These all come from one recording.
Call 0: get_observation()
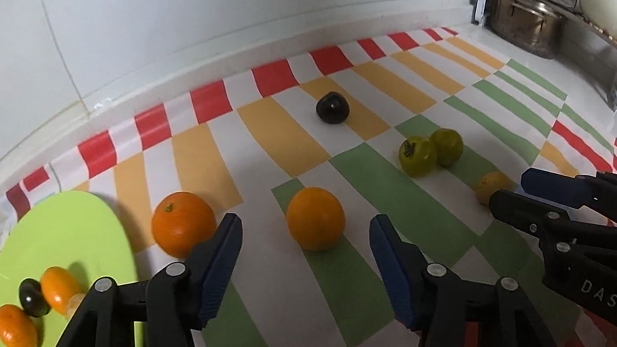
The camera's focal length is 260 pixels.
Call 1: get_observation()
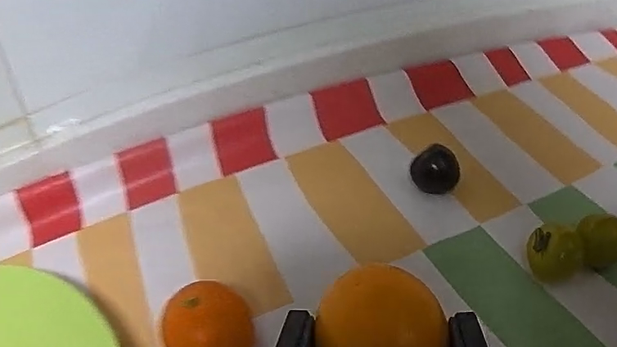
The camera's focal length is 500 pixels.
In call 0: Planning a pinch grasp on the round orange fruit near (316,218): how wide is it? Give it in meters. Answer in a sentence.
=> A gripper closing on the round orange fruit near (316,218) needs an opening of about 0.032 m.
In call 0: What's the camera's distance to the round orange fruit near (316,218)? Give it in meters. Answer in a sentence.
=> The round orange fruit near (316,218) lies at roughly 0.134 m from the camera.
